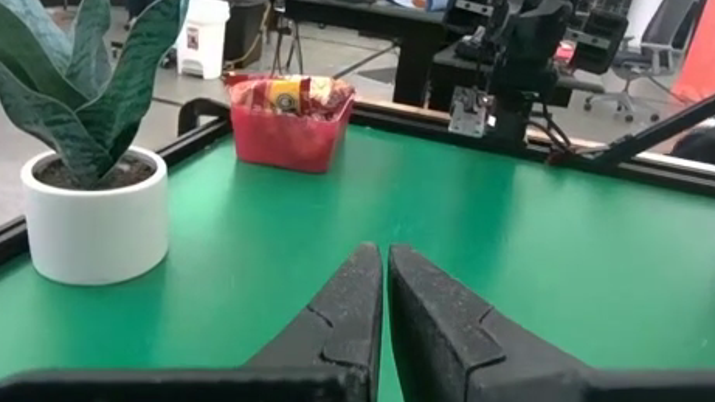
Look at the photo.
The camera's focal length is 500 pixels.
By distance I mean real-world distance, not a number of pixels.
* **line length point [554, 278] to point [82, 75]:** 401mm
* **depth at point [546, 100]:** 701mm
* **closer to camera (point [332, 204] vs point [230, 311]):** Point [230, 311]
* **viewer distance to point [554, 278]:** 449mm
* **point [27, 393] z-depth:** 35mm
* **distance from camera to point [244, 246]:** 425mm
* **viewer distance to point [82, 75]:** 303mm
